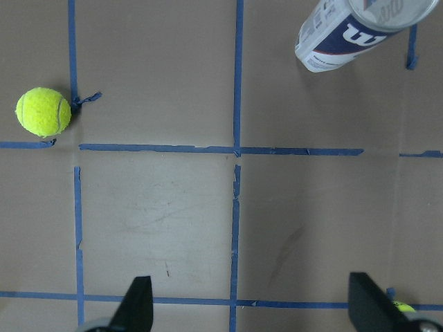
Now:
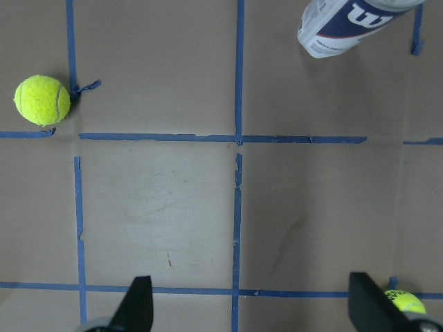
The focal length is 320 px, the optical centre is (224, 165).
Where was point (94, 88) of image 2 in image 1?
[94, 100]
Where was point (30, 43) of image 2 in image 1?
[32, 55]
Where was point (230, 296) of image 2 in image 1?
[227, 306]
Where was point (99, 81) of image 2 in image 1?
[99, 93]
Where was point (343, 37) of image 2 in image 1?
[339, 53]
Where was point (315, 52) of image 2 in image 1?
[312, 67]
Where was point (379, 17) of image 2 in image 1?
[373, 37]
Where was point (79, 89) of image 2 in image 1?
[80, 101]
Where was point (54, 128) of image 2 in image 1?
[54, 139]
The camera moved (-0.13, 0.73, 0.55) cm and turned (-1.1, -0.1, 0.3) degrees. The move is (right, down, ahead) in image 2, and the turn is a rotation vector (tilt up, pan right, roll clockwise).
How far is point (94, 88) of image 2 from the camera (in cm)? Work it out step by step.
Same point in image 1: (94, 100)
Lens distortion: small
With the camera's turn undone = (94, 100) rotated by (1.1, 0.1, -0.3) degrees = (94, 94)
Disparity in y = 94 - 88 = 6 px, too small to triangulate
Estimated depth: about 46.4 cm
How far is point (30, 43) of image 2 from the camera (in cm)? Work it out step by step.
Same point in image 1: (32, 55)
Lens distortion: small
With the camera's turn undone = (32, 55) rotated by (1.1, 0.1, -0.3) degrees = (31, 49)
Disparity in y = 49 - 43 = 6 px, too small to triangulate
Estimated depth: about 45.7 cm
